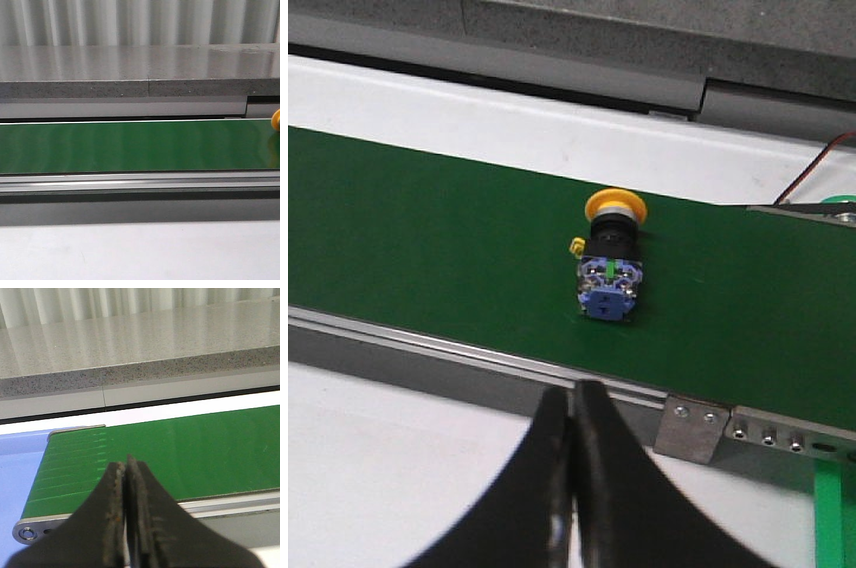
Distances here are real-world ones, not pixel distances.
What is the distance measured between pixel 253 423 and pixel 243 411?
0.101 feet

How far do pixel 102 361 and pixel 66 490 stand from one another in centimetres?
33.9

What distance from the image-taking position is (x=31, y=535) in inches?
10.10

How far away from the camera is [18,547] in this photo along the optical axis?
31.0cm

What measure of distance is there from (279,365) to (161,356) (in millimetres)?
226

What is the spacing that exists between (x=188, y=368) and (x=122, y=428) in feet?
0.78

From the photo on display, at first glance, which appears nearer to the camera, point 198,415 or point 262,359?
point 198,415

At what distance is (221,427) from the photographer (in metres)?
0.36

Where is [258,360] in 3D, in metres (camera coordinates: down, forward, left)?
(-0.128, 0.555, -0.225)

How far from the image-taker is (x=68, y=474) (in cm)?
30.4

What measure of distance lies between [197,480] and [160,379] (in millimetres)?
313

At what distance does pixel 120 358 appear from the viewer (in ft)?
1.84

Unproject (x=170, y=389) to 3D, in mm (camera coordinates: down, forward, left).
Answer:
(-78, 575, -60)

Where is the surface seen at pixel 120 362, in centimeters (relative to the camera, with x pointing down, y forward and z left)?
(-12.6, 54.4, 3.6)

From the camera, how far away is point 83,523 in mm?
73

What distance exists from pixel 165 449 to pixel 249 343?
357mm

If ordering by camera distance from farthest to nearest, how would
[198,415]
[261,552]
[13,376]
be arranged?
1. [13,376]
2. [198,415]
3. [261,552]

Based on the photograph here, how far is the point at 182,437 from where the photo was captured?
0.34 metres

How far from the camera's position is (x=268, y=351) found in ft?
1.79

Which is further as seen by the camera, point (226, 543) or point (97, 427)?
point (97, 427)

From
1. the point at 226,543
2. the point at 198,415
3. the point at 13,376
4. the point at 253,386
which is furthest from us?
the point at 253,386

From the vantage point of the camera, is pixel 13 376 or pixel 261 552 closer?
pixel 261 552

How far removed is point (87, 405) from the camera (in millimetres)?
579
